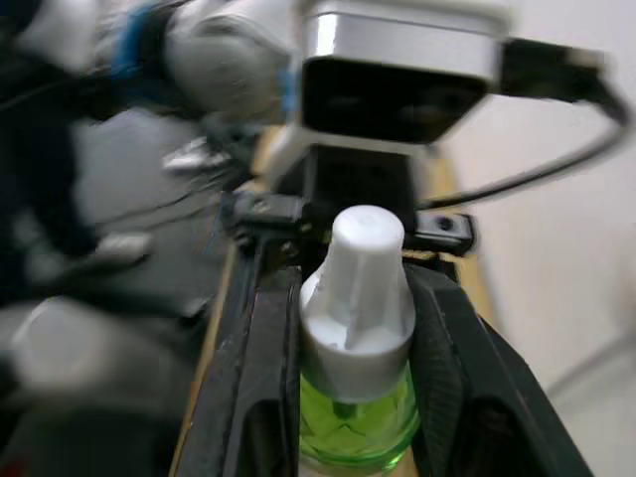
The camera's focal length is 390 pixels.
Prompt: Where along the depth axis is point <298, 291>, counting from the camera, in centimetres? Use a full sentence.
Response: From the lens, point <298, 291> is about 8.5 centimetres away.

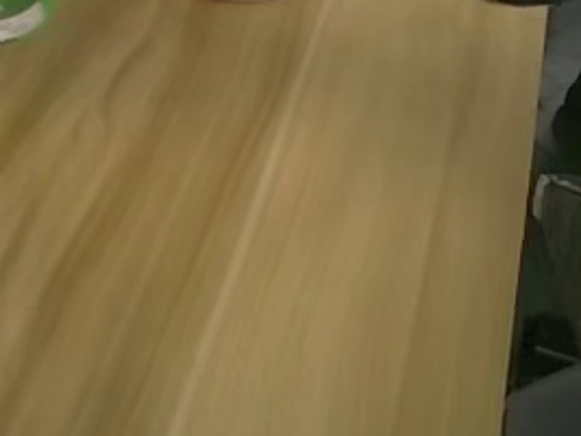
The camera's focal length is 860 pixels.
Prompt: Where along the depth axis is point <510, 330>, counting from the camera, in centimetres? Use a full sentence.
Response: From the lens, point <510, 330> is about 30.8 centimetres away.

